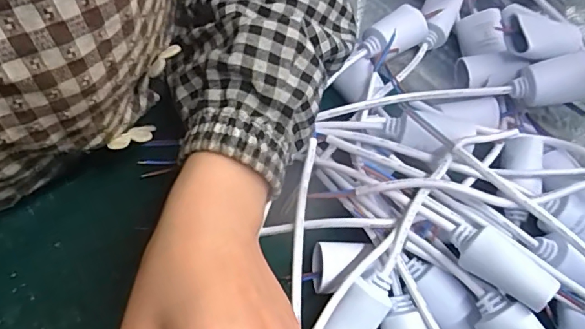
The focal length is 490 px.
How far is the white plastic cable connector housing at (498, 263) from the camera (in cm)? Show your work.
Opposite edges: (454, 230), (549, 301)
Real size ≈ 5.8 cm
Size in the image = √((549 - 454)² + (301 - 230)²) = 119 px
Distance = focal length × real size / size in the image = 490 × 5.8 / 119 = 23.9 cm
